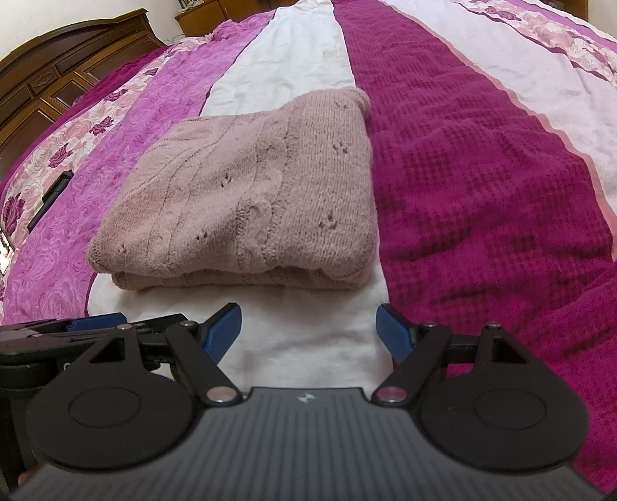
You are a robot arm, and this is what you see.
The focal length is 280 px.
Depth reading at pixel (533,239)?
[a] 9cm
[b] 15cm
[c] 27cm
[b] 15cm
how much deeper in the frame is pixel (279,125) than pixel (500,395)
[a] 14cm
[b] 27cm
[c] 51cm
[a] 14cm
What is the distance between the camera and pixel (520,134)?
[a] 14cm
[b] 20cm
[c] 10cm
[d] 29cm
[b] 20cm
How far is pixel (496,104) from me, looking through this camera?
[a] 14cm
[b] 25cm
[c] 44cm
[b] 25cm
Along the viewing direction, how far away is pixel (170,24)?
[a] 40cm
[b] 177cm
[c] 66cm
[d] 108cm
[b] 177cm
